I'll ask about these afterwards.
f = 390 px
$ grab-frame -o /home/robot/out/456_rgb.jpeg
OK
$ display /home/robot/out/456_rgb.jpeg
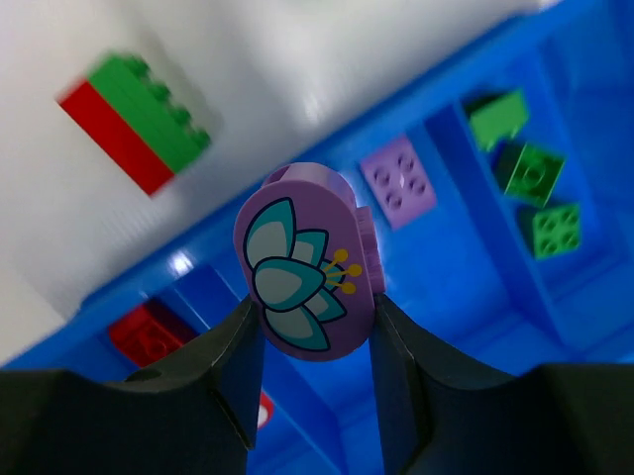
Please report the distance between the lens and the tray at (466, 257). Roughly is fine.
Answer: 27 cm.
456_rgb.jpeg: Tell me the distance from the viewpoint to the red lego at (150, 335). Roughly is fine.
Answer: 24 cm.
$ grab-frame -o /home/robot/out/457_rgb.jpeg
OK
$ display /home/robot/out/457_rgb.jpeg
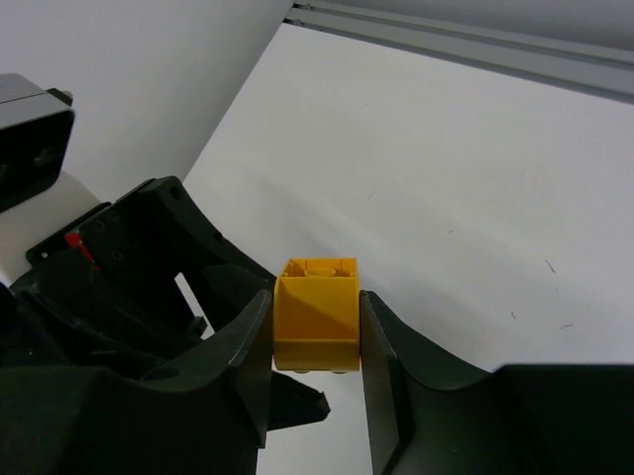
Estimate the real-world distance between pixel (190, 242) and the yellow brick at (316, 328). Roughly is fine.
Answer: 9 cm.
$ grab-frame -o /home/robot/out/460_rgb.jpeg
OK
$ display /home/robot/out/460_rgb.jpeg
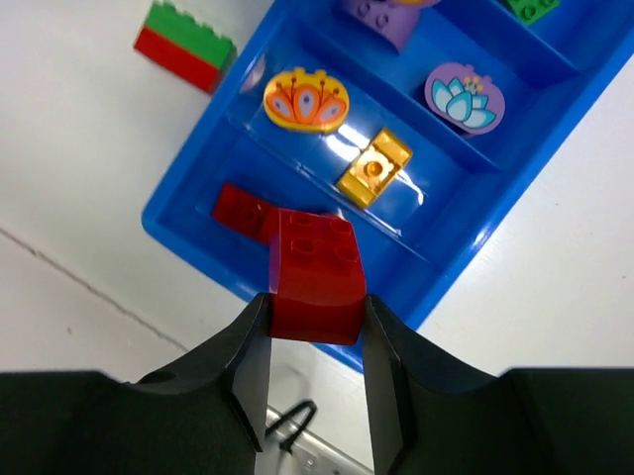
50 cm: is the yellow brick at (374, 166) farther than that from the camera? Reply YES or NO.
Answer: NO.
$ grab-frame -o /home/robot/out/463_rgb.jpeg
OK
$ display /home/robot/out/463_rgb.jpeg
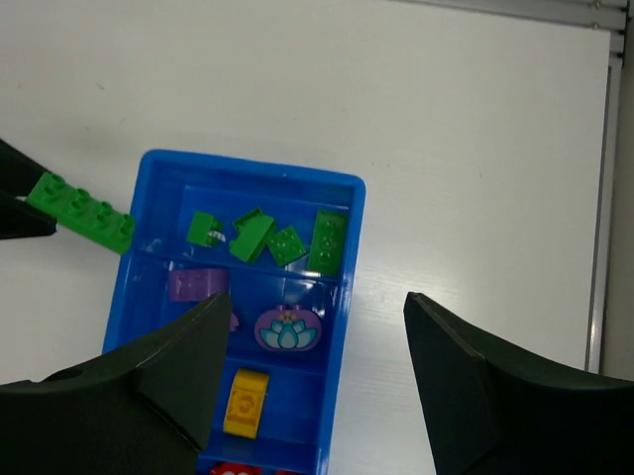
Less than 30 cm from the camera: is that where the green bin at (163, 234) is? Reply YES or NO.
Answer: NO.
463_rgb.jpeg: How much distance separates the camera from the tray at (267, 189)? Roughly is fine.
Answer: 39 cm.
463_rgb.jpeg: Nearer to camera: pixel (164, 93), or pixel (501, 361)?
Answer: Pixel (501, 361).
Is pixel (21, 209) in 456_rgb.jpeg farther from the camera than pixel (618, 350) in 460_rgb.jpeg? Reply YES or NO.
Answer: NO.
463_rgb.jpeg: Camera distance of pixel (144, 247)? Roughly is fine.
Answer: 35 cm.
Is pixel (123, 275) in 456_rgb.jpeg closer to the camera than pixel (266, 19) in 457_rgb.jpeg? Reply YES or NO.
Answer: YES.
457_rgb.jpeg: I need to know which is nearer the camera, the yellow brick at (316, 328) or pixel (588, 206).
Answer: The yellow brick at (316, 328).
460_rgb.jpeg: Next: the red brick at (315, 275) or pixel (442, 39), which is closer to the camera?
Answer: The red brick at (315, 275).
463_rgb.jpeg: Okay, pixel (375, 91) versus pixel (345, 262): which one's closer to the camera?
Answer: Pixel (345, 262).
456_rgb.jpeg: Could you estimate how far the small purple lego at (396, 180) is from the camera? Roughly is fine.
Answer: 23 cm.
